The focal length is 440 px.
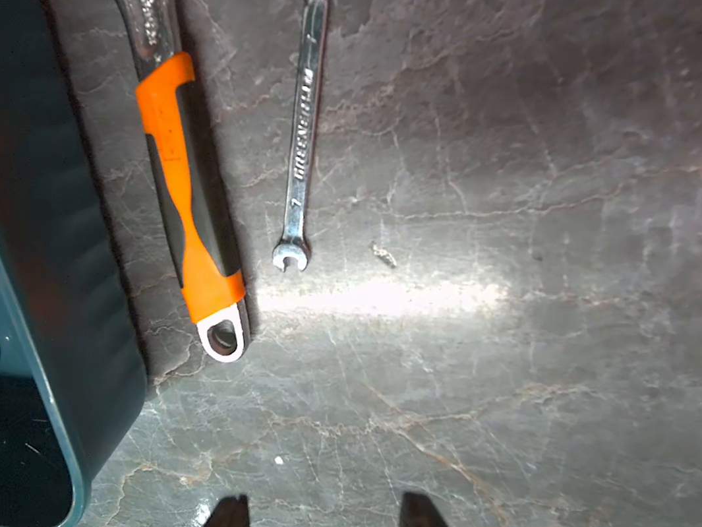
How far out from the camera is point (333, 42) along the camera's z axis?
0.154 meters

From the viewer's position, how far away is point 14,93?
0.473 ft

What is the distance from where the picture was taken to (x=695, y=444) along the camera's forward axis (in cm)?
18.2

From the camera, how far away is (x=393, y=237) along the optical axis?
0.175 metres

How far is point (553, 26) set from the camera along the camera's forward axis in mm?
141

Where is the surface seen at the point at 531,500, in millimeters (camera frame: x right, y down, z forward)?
(82, 101, 208)

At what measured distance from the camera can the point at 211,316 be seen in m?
0.193

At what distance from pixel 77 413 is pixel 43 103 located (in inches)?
4.34

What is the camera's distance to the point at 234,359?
0.661ft

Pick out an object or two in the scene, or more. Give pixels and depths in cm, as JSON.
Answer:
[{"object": "box", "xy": [21, 155], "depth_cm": 14.5}]

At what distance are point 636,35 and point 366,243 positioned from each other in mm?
103

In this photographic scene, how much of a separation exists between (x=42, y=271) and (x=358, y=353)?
12.8 centimetres

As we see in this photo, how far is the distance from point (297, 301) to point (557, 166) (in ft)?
0.362

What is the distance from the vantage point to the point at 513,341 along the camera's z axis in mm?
181

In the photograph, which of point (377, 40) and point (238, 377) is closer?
point (377, 40)

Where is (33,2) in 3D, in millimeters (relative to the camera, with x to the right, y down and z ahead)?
(-120, -92, 160)

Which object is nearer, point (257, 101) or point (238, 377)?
point (257, 101)

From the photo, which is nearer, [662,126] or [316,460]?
[662,126]
